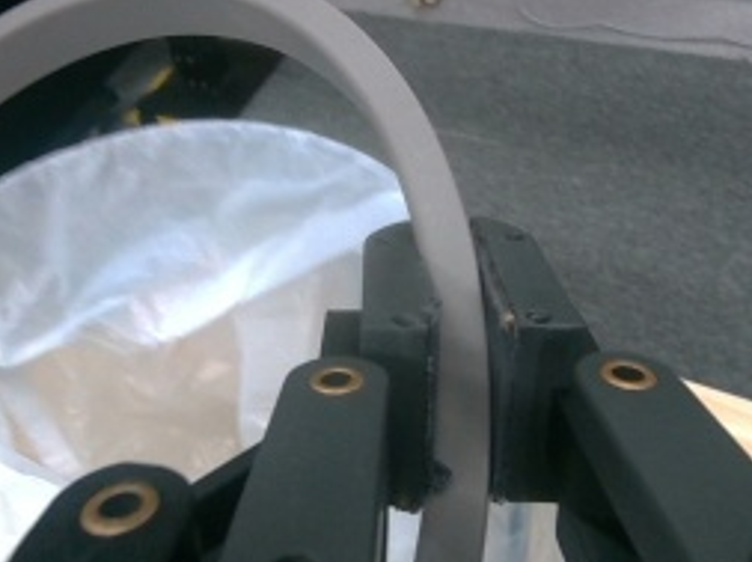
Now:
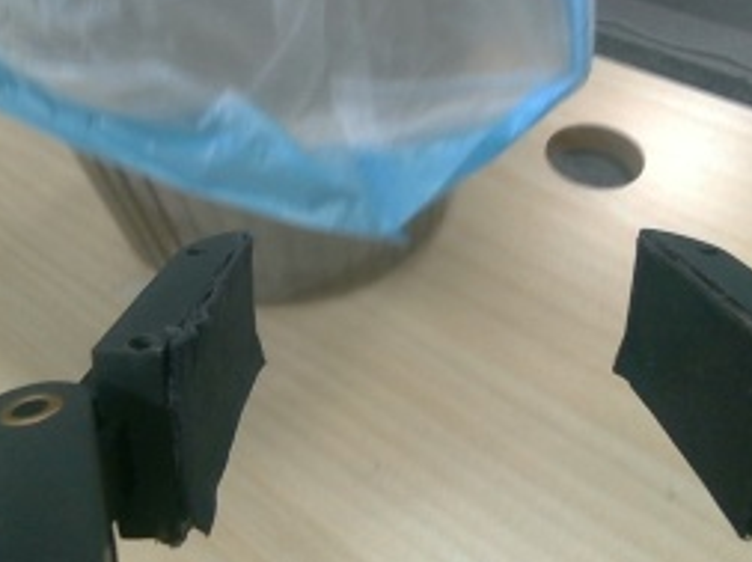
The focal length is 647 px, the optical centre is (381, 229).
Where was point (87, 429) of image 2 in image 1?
on the gripper
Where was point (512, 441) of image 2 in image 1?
out of view
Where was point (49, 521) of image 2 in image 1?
on the gripper
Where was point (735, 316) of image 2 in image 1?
on the gripper
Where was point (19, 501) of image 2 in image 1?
on the gripper
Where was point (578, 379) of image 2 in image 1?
out of view
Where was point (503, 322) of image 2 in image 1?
out of view
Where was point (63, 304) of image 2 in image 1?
out of view
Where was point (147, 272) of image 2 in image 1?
out of view
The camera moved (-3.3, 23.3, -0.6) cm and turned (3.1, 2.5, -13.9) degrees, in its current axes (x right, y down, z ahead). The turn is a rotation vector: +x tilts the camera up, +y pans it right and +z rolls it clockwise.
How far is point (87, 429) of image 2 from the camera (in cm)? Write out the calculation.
In image 1: it moves with the camera, so can't triangulate
Estimated depth ≈ 6.1 cm
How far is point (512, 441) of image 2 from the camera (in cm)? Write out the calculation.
In image 1: out of view, so can't triangulate
Estimated depth ≈ 23.6 cm
